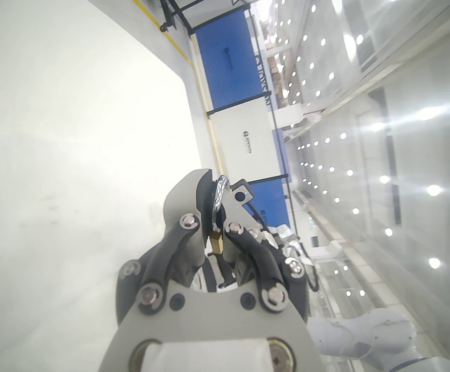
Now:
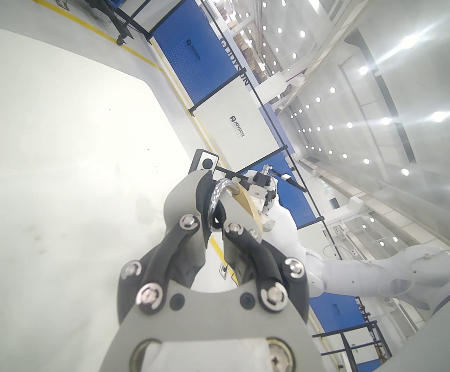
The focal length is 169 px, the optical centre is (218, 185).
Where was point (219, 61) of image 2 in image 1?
[248, 76]
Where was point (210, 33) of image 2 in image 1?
[249, 47]
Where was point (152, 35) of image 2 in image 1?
[194, 32]
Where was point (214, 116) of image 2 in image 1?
[229, 125]
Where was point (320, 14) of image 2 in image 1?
[353, 63]
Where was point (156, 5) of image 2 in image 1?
[207, 5]
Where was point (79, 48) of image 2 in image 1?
[124, 22]
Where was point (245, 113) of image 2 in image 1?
[258, 132]
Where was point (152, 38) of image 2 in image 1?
[194, 34]
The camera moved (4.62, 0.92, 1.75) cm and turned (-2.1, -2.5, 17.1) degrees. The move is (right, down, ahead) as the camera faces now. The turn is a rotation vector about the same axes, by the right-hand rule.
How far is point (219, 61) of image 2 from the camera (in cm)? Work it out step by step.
In image 1: (248, 76)
Lens distortion: small
Corrected for the turn = (248, 76) rotated by (2.1, 2.5, -17.1) degrees = (221, 61)
Shift in x = 221 - 219 = 2 px, too small to triangulate
Depth: about 270.8 cm
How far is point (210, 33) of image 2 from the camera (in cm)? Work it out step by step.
In image 1: (249, 47)
Lens distortion: too large to triangulate
Depth: about 260.3 cm
